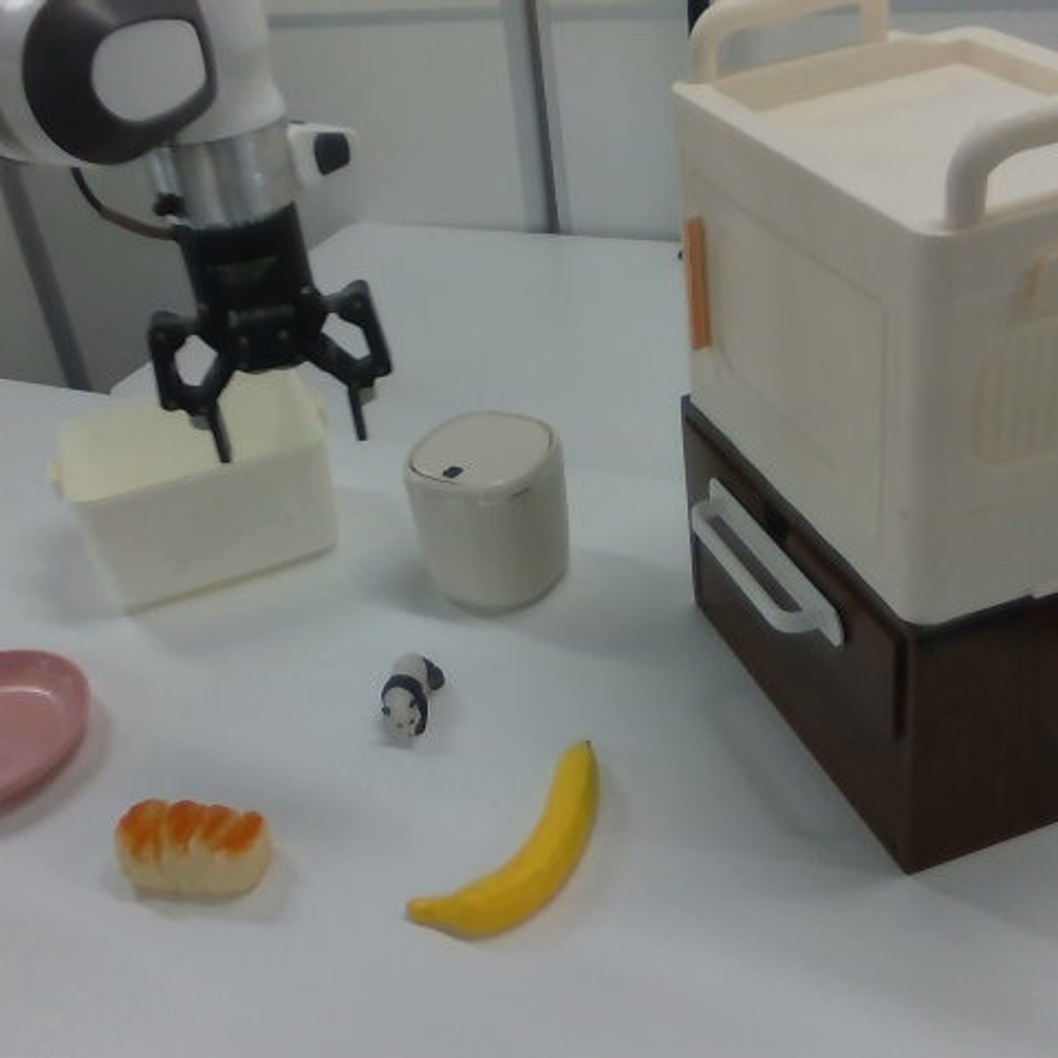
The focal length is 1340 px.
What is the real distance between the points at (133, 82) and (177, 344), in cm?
20.5
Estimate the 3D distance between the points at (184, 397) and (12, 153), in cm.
20.1
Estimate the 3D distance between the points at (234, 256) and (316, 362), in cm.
9.1
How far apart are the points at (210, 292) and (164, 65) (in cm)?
15.5
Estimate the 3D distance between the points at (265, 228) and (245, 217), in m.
0.013
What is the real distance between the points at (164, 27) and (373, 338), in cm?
23.6
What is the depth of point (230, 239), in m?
0.785
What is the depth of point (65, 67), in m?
0.652
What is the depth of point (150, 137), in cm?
70.2
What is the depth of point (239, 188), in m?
0.767
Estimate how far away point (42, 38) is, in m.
0.647
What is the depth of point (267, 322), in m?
0.841
